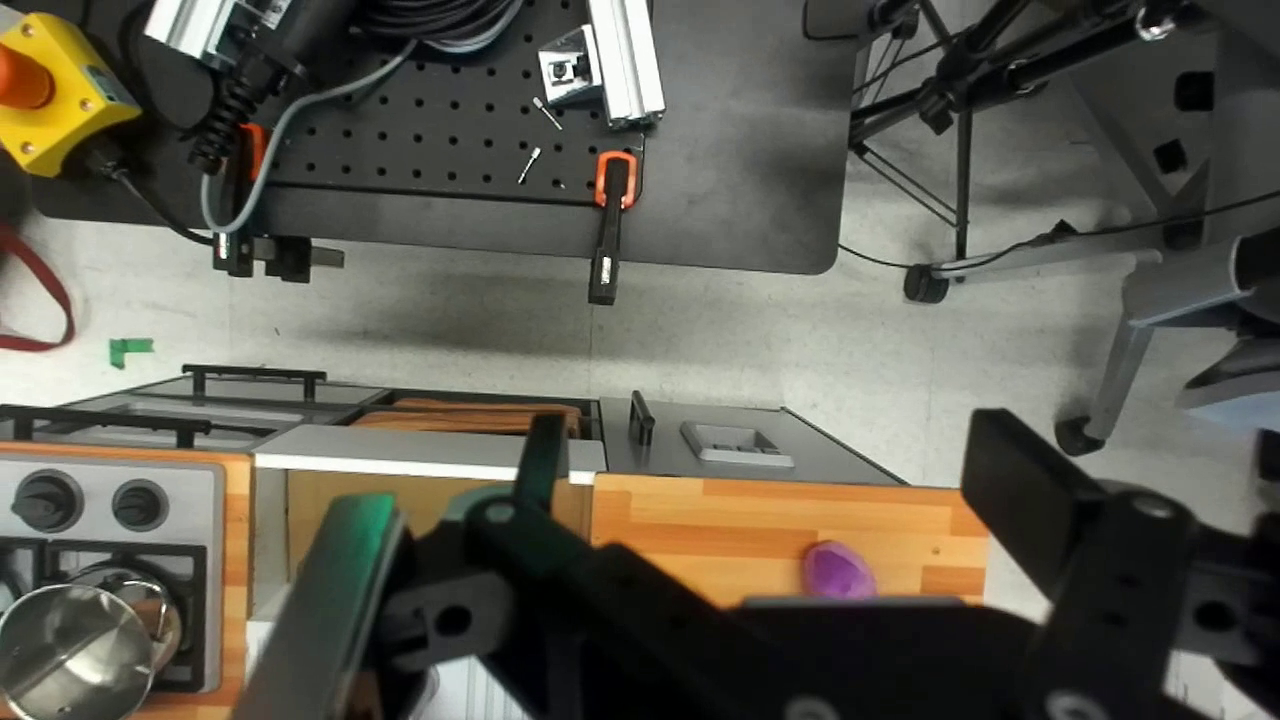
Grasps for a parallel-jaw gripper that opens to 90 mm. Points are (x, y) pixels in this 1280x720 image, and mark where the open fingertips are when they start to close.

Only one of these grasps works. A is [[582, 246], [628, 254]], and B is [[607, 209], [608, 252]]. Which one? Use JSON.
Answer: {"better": "A", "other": "too_narrow"}

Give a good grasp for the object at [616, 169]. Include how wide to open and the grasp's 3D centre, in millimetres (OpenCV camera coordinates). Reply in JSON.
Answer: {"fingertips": [[586, 224], [632, 232]], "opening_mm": 35, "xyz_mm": [-21, -99, 547]}

